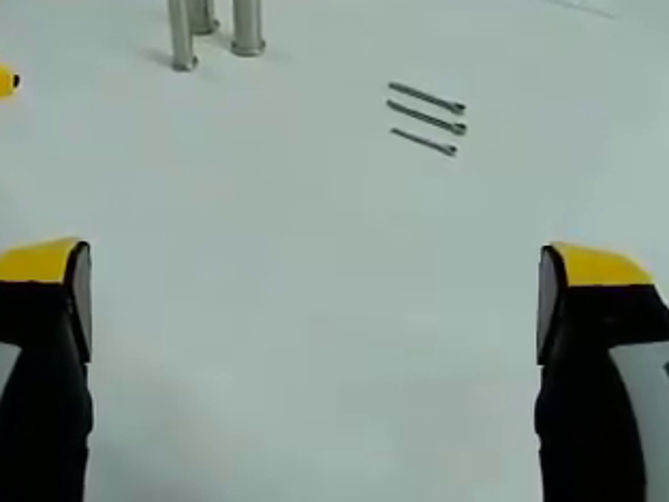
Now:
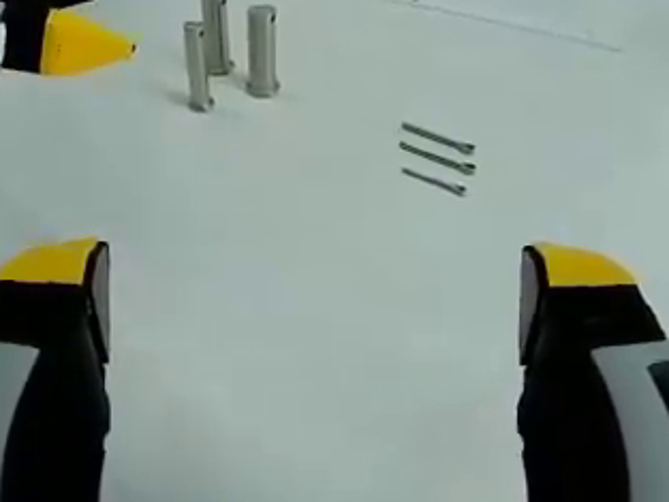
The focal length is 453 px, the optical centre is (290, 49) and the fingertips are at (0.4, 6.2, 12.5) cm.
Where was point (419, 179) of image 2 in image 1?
[408, 139]
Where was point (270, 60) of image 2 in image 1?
[255, 18]
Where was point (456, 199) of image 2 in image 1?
[446, 160]
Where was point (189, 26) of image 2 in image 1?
out of view
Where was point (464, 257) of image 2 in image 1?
[456, 223]
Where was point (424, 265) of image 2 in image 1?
[413, 230]
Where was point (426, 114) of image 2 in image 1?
[415, 74]
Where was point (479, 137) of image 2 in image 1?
[469, 99]
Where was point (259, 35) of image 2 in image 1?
out of view
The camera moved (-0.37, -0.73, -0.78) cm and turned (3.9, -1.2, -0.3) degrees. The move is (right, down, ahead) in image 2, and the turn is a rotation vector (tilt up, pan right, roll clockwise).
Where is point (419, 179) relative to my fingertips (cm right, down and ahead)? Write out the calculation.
In image 1: (408, 139)
Lens distortion: small
Without the rotation = (408, 139) rotated by (-3.9, 1.2, 0.3) degrees = (420, 173)
Disparity in y = 173 − 179 = -6 px, too small to triangulate
Depth ≈ 24.9 cm
Right of the camera ≈ 7.5 cm
Down from the camera ≈ 7.6 cm
From the fingertips = (right, down, depth) − fingertips = (7.5, 7.6, 24.9) − (0.4, 6.2, 12.5) = (7.1, 1.4, 12.4) cm
Would the fingertips close on that exact spot? no
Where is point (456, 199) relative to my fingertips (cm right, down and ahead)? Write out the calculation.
In image 1: (446, 160)
Lens distortion: too large to triangulate
Depth ≈ 23.3 cm
Right of the camera ≈ 9.3 cm
Down from the camera ≈ 8.5 cm
From the fingertips = (right, down, depth) − fingertips = (9.3, 8.5, 23.3) − (0.4, 6.2, 12.5) = (8.9, 2.3, 10.8) cm
Would the fingertips close on that exact spot? no
